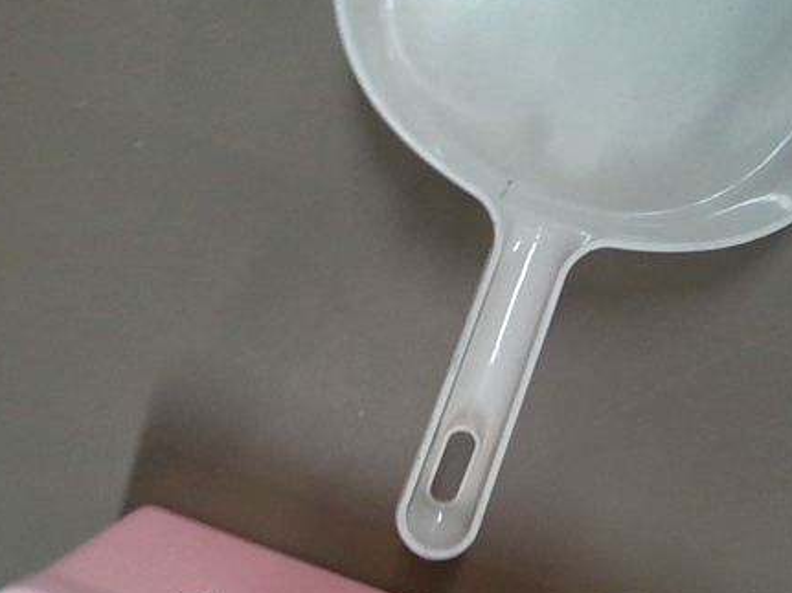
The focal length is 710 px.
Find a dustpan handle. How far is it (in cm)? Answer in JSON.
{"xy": [460, 489], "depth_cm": 27.0}
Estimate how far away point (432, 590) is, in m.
0.364
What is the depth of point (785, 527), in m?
0.352
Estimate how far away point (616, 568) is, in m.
0.359
